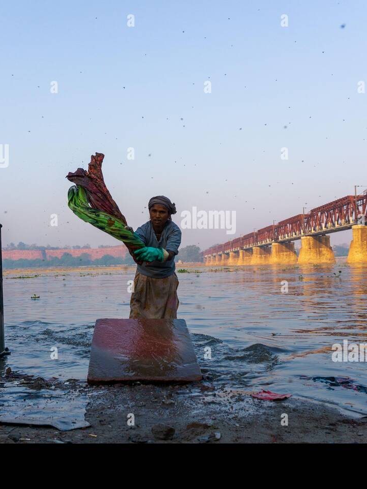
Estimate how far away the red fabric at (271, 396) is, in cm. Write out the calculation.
Edges: (252, 393), (288, 398)
Physical size ≈ 27.3 cm
Size in the image = √((288 − 252)² + (398 − 393)²) = 36 px
Focal length ≈ 450 px
Distance from the camera = focal length × physical size ÷ size in the image = 450 × 27.3 ÷ 36 = 341.2 cm
